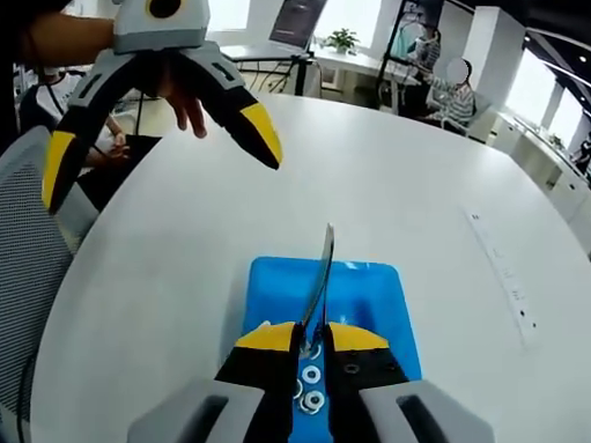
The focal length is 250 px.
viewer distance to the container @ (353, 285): 21 cm
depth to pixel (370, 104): 228 cm
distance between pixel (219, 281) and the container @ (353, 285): 13 cm
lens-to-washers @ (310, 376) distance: 17 cm
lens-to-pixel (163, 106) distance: 242 cm
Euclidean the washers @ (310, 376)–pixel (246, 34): 429 cm
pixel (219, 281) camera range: 23 cm
